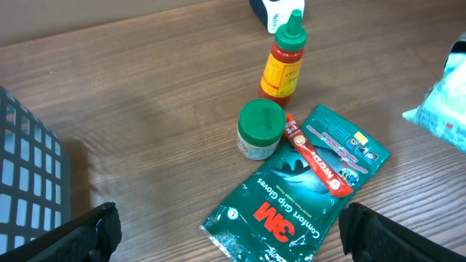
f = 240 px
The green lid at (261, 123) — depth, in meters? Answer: Approximately 0.324 m.
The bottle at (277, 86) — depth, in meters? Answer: Approximately 0.368 m.
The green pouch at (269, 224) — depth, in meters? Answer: Approximately 0.326 m.
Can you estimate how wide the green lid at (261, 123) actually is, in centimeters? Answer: About 6.3 cm, judging by the image.
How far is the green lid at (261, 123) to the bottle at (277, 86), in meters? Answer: That's roughly 0.079 m.
